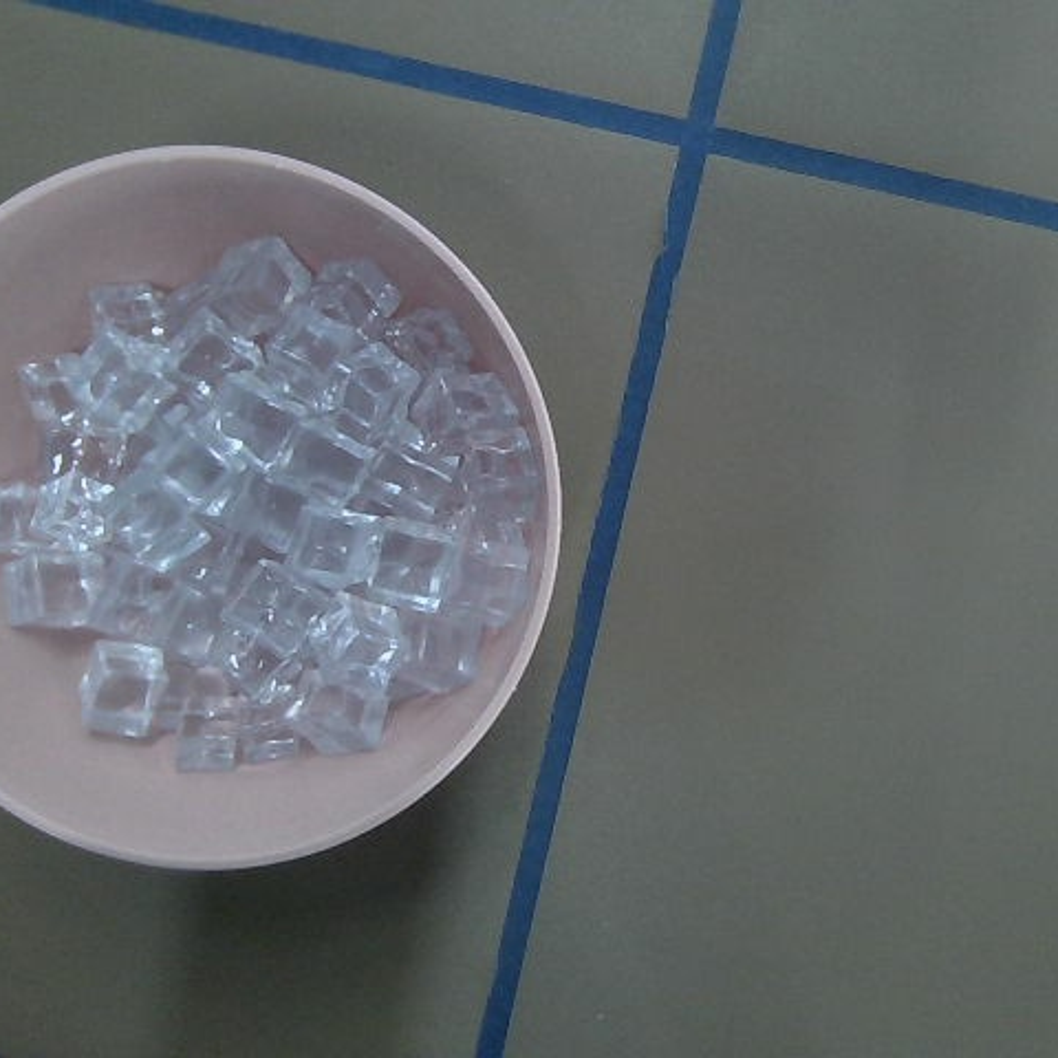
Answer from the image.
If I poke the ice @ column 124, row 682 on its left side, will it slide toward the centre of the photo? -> Yes
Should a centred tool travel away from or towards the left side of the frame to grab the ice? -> Towards
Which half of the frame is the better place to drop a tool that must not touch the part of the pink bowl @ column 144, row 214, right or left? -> Right
